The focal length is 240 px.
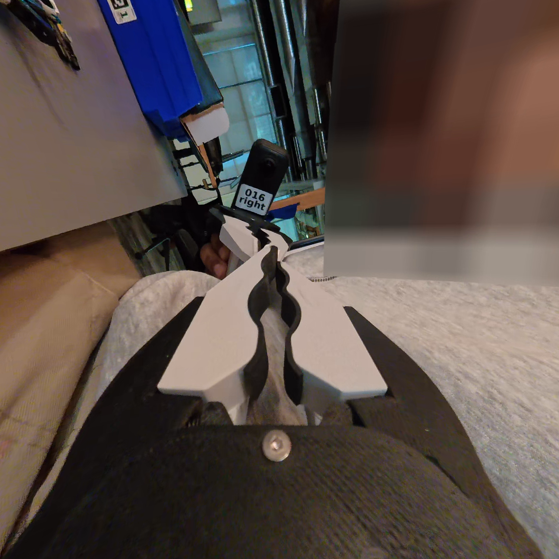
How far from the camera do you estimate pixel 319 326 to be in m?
0.085

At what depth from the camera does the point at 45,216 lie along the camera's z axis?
11.1 cm

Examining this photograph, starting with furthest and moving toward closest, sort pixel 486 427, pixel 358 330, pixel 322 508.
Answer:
pixel 486 427 → pixel 358 330 → pixel 322 508

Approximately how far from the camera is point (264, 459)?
0.048m

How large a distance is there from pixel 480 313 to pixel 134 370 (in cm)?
21.1

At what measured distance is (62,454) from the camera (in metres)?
0.108

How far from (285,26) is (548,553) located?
576.0 cm

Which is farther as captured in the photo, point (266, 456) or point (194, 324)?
point (194, 324)

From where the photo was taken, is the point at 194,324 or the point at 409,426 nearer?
the point at 409,426

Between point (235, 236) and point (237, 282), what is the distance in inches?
3.63

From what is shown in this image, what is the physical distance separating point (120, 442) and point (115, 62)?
480 millimetres

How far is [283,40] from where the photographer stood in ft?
13.853

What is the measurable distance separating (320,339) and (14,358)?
0.406 feet

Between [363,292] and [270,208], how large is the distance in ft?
9.246

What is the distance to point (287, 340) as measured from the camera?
80 mm

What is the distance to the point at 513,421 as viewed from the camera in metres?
0.109

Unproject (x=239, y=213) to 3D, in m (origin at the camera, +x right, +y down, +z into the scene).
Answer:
(-0.043, -0.071, 0.266)

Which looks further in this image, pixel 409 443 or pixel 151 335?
pixel 151 335

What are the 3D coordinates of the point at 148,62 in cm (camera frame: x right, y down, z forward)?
(-20.5, -34.0, 38.3)

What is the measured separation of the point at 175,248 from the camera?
302.7cm

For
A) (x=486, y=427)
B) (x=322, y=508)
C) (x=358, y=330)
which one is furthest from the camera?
(x=486, y=427)

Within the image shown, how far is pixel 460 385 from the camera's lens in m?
0.128

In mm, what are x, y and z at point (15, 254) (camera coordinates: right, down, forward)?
(-140, -13, 130)
